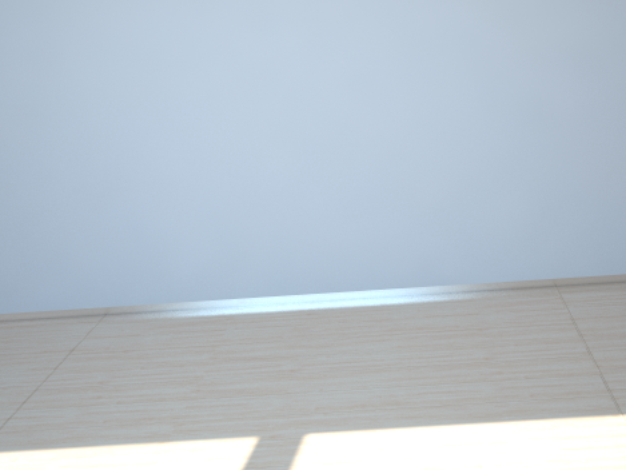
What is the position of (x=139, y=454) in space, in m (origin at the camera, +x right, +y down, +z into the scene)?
(-0.62, 0.78, 4.38)

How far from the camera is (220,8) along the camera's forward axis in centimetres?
602

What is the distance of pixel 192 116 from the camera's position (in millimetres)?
6145

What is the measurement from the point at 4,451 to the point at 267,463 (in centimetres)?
104

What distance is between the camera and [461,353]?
17.1 feet

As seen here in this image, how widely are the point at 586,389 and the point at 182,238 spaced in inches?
97.7

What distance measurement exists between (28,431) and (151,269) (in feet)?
5.67

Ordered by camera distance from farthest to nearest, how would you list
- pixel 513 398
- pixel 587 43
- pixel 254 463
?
pixel 587 43, pixel 513 398, pixel 254 463

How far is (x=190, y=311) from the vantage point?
6.31 m

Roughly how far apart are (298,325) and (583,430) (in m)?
1.97

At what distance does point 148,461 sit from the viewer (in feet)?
14.1

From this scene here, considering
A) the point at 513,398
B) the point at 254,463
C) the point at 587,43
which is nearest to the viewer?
the point at 254,463

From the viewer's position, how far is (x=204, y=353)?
5.55 metres

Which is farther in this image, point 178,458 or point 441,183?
point 441,183

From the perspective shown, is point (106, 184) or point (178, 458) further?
point (106, 184)

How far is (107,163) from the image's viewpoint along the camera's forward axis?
20.4 feet

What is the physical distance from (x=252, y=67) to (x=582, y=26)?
1.70 meters

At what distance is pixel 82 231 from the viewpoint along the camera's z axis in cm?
632

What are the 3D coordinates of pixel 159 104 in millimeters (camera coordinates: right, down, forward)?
(-793, -676, 6146)

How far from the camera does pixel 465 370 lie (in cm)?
497

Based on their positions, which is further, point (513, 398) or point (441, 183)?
point (441, 183)

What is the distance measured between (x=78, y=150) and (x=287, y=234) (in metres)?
1.17

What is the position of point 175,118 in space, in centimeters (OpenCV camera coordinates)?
(-71, -61, 615)
